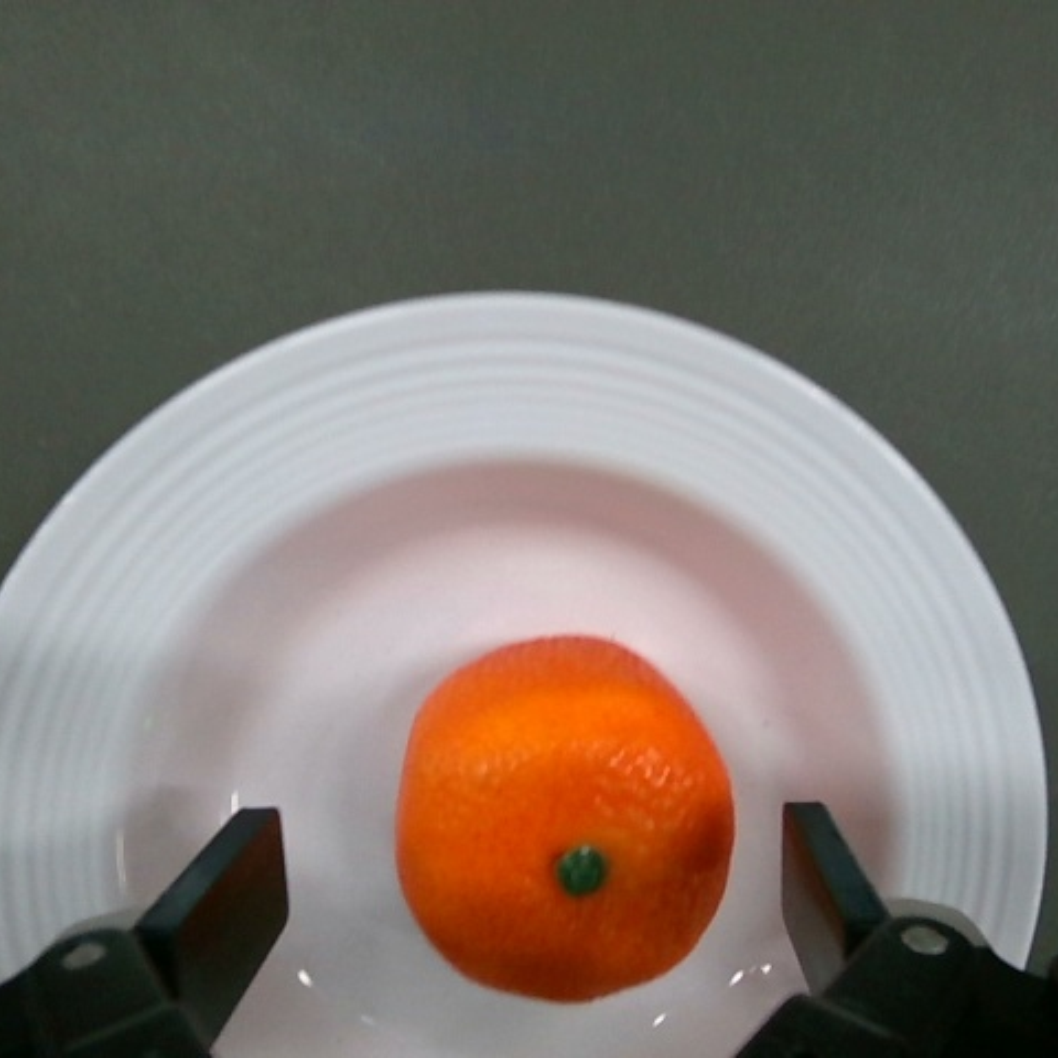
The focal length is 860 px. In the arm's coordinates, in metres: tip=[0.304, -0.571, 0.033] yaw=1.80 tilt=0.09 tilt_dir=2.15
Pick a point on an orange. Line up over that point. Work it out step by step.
Orange: pixel (567, 816)
Going straight down, the gripper lands at: (537, 861)
Error right in the image ≈ 0.005 m
Error up in the image ≈ 0.017 m
Image right, in the arm's axes = (cos(yaw), sin(yaw)) = (cos(1.80), sin(1.80)) = (-0.227, 0.974)
Image up, in the arm's axes = (-sin(yaw), cos(yaw)) = (-0.974, -0.227)
Move = error right · image right + error up · image up = 0.005 · (-0.227, 0.974) + 0.017 · (-0.974, -0.227) = (-0.018, 0.001) m
Goal = tip + move = (0.304, -0.571) + (-0.018, 0.001) = (0.286, -0.570) m
Distance to move = √((-0.018)² + 0.001²) = 0.018 m
Lined up before the move (within 0.02 m)? 0.018 < 0.02, so yes
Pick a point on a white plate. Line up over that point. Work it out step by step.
White plate: pixel (415, 486)
Going straight down, the gripper lands at: (537, 861)
Error right in the image ≈ -0.023 m
Error up in the image ≈ 0.072 m
Image right, in the arm's axes = (cos(yaw), sin(yaw)) = (cos(1.80), sin(1.80)) = (-0.227, 0.974)
Image up, in the arm's axes = (-sin(yaw), cos(yaw)) = (-0.974, -0.227)
Move = error right · image right + error up · image up = -0.023 · (-0.227, 0.974) + 0.072 · (-0.974, -0.227) = (-0.065, -0.039) m
Goal = tip + move = (0.304, -0.571) + (-0.065, -0.039) = (0.239, -0.610) m
Distance to move = √((-0.065)² + (-0.039)²) = 0.076 m
Lined up before the move (within 0.02 m)? 0.076 ≥ 0.02, so no
